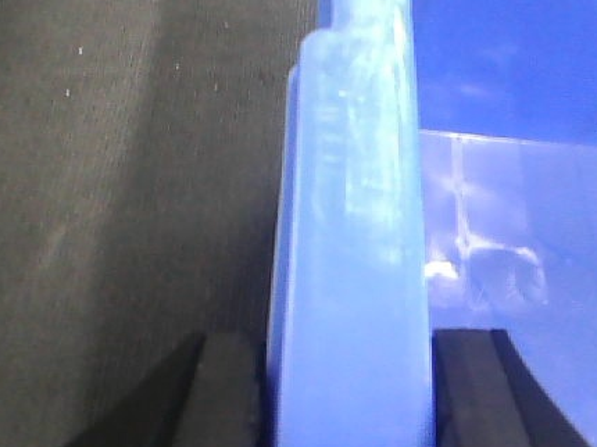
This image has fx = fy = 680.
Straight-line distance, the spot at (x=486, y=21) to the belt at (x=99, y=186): 8 inches.
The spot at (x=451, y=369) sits 4 inches from the camera.
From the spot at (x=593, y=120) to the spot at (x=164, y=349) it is 9 inches.
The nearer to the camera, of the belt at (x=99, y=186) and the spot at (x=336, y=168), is the spot at (x=336, y=168).
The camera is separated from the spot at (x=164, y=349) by 12 inches.
